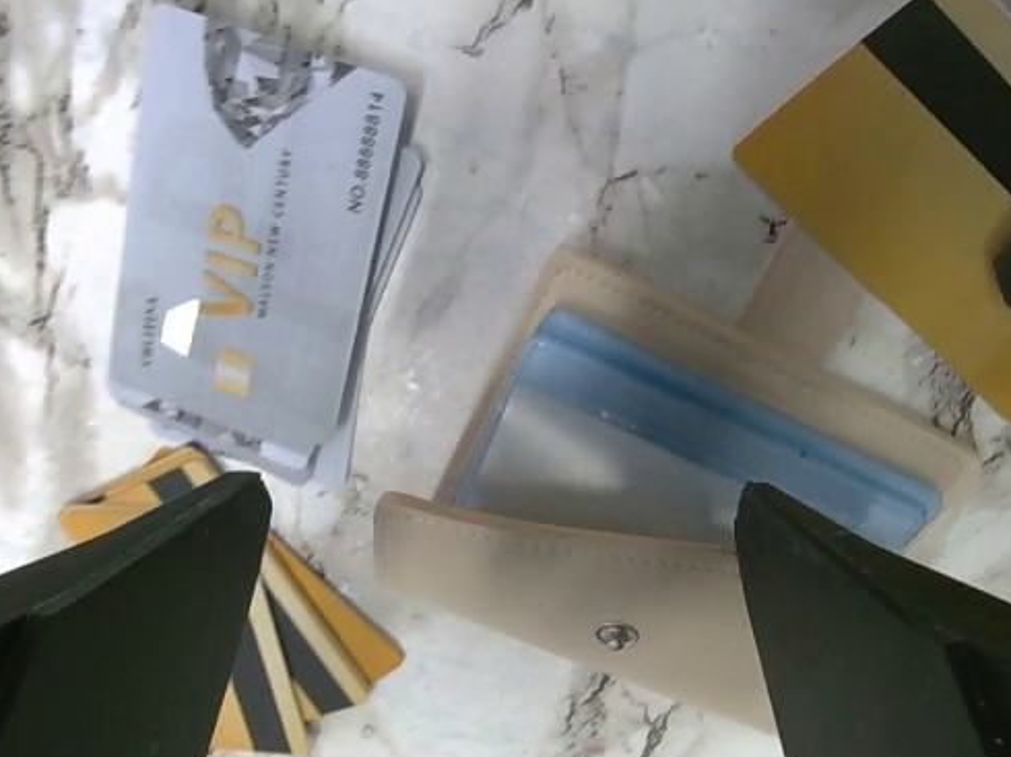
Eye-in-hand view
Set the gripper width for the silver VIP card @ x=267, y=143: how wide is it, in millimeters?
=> 56 millimeters.
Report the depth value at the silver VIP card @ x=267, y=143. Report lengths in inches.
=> 6.5 inches.
